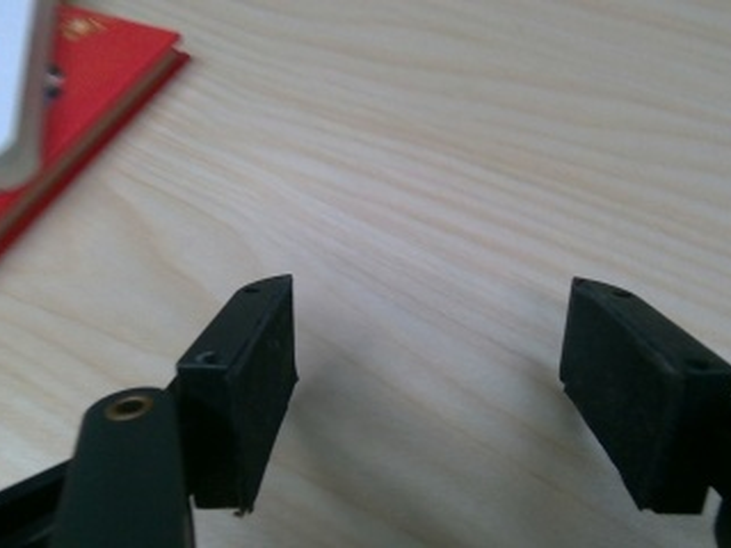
distant one of pixel column 55, row 231, pixel column 622, row 437: pixel column 55, row 231
depth to pixel column 670, row 309: 116 mm
direct distance pixel column 622, row 437–pixel column 670, row 309: 58 mm
estimated depth of pixel column 279, row 42: 178 mm
pixel column 464, row 389 compared to pixel column 723, row 176, nearer: pixel column 464, row 389
